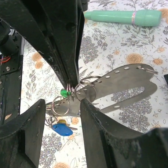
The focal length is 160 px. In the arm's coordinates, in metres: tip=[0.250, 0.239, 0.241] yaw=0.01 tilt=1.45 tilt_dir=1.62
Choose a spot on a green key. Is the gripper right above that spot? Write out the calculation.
Green key: pixel (65, 92)
Where the gripper would land: (99, 147)
Gap right in the image ≈ -0.004 m
Gap up in the image ≈ 0.021 m
Image right, in the arm's axes = (cos(yaw), sin(yaw)) = (cos(0.01), sin(0.01)) = (1.000, 0.010)
Image up, in the arm's axes = (-sin(yaw), cos(yaw)) = (-0.010, 1.000)
Move = gap right × image right + gap up × image up = -0.004 × (1.000, 0.010) + 0.021 × (-0.010, 1.000) = (-0.004, 0.021) m
Goal = tip + move = (0.250, 0.239) + (-0.004, 0.021) = (0.246, 0.260) m
Distance to move = √((-0.004)² + 0.021²) = 0.021 m
Lined up (within 0.02 m)? 0.021 ≥ 0.02, so no
